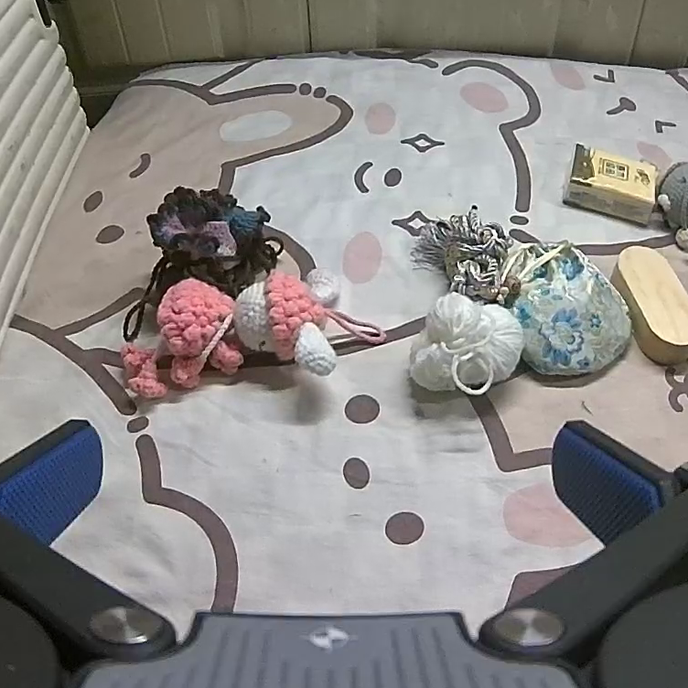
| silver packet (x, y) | Not visible |
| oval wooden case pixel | [661, 303] |
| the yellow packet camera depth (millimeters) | 471 |
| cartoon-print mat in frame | True |
